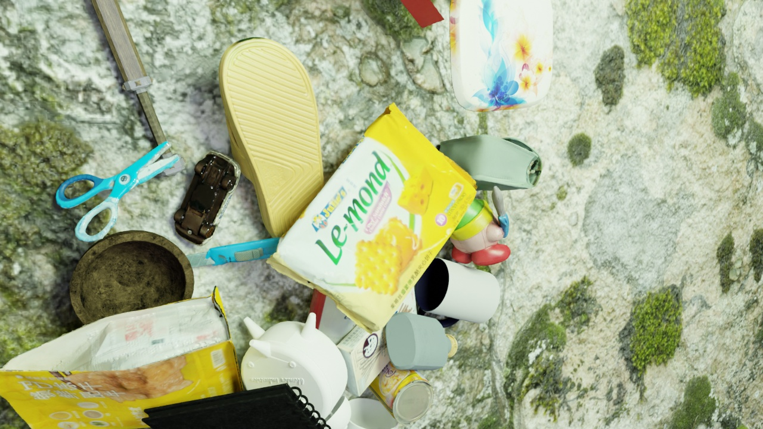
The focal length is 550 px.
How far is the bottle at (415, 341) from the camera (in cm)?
76.0
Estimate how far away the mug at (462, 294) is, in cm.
80.8
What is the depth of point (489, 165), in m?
0.722
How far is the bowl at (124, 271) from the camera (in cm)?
60.4
